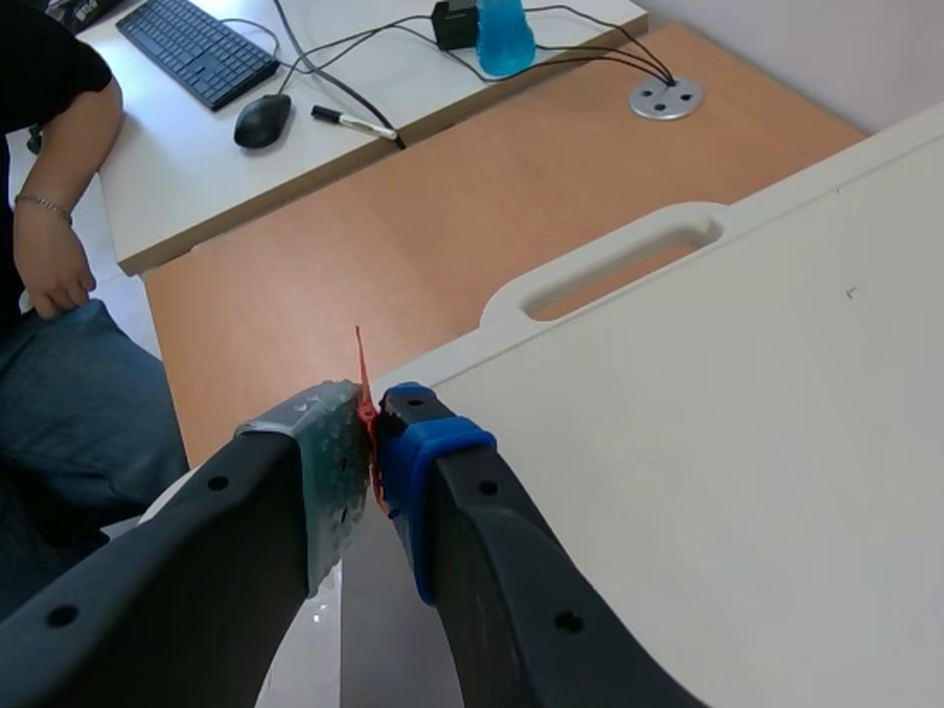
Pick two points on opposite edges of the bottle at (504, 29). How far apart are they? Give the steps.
Actual size ~ 6.0 cm
Edge pixels: (478, 31), (529, 29)
Size in the image = sqrt((529 - 478)**2 + (31 - 29)**2) = 51 px
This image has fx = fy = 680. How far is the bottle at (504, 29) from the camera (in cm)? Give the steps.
Distance from the camera = focal length * actual size / size in the image = 680 * 6.0 / 51 = 80.0 cm
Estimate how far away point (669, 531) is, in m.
0.244
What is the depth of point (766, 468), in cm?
24.9
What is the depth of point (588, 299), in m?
0.326
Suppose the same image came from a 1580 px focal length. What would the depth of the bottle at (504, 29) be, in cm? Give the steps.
Distance from the camera = focal length * actual size / size in the image = 1580 * 6.0 / 51 = 185.9 cm
